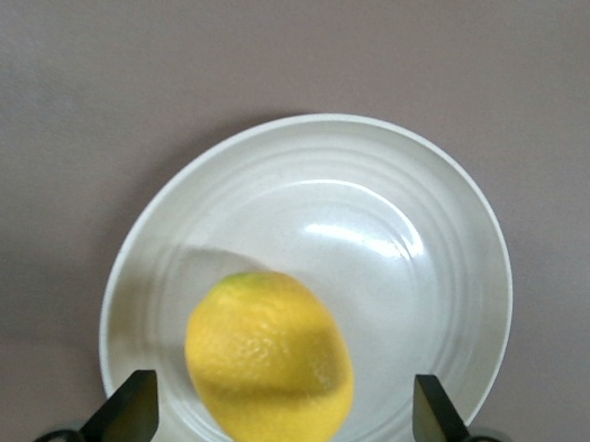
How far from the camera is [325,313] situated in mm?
176

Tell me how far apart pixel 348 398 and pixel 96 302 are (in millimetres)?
118

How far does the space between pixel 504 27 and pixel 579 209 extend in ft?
0.384

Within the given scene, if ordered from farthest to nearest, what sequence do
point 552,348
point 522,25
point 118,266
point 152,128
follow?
point 552,348, point 522,25, point 152,128, point 118,266

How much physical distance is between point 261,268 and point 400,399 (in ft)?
0.357

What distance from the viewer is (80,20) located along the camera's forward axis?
18.0 centimetres

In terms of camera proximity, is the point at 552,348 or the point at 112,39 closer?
the point at 112,39

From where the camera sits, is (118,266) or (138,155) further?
(138,155)

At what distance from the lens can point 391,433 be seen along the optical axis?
0.231 metres

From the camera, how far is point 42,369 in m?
0.195

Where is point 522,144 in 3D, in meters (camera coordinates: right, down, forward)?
(0.127, -0.043, 0.238)

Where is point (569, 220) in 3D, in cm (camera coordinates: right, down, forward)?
(16.5, 0.0, 25.4)

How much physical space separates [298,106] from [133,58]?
7.3 centimetres

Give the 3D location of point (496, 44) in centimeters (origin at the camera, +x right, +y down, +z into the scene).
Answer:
(10.6, -9.3, 22.5)

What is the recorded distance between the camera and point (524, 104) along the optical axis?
23.5 cm

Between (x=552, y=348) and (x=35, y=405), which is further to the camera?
(x=552, y=348)

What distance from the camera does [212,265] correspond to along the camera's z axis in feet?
0.659

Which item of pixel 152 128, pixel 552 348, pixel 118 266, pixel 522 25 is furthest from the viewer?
pixel 552 348

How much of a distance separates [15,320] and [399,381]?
0.615 feet

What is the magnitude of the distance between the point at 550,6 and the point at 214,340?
242 mm

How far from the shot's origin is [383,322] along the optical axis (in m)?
0.227

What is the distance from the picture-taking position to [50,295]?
7.55 inches

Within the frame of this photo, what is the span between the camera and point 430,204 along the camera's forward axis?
0.704 feet
